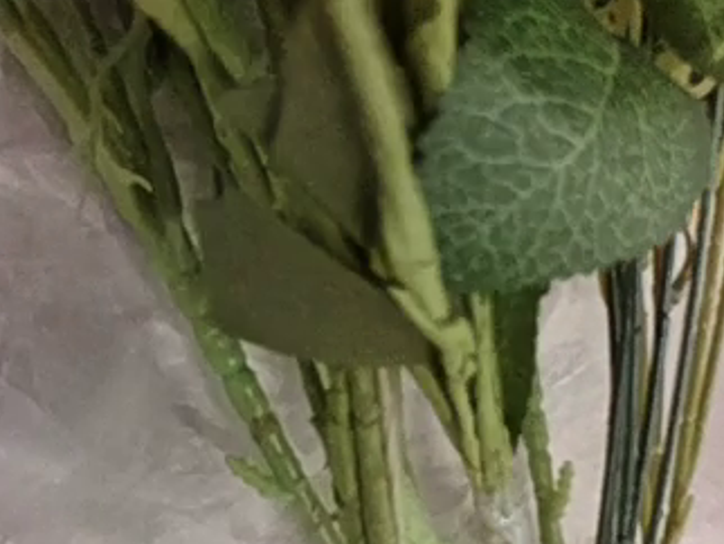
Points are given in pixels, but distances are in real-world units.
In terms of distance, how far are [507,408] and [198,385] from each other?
2.43 inches

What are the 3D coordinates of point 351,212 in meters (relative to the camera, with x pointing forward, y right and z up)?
(0.065, -0.001, 0.005)

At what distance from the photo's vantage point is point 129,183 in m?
0.116

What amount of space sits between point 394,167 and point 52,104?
3.13 inches

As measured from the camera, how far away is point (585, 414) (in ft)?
0.619

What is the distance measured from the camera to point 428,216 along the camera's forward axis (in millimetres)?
63

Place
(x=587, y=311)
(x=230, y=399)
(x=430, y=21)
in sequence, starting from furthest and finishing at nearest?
(x=587, y=311) > (x=230, y=399) > (x=430, y=21)

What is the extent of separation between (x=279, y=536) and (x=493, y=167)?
95 millimetres

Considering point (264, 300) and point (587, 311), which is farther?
point (587, 311)

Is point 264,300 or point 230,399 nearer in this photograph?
point 264,300

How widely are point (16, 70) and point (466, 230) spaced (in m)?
0.088

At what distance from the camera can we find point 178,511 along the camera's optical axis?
0.122m

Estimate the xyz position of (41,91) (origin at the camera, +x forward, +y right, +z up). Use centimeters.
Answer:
(11.7, -5.3, 3.0)

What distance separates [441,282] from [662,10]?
0.034 metres

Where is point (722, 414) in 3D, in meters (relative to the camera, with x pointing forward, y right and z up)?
(0.232, 0.120, -0.047)

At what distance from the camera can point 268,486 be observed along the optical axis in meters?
0.133

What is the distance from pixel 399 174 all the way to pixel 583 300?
5.67 inches

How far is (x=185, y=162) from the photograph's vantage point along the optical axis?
4.78 inches

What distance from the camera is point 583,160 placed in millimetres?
63

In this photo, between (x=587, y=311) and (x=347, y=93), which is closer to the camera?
(x=347, y=93)

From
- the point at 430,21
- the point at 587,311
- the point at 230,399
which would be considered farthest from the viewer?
the point at 587,311

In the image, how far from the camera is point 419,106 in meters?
0.061

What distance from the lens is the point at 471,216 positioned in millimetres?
63
